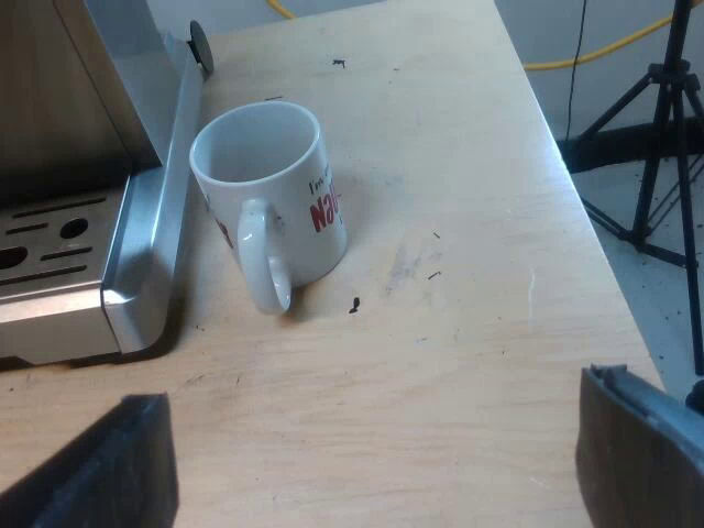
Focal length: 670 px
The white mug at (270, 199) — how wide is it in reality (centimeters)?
7.6 cm
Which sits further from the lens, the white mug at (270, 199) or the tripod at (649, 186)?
the tripod
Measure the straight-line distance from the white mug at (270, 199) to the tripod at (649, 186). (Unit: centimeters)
108.0 cm
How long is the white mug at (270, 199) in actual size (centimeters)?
12.2 cm
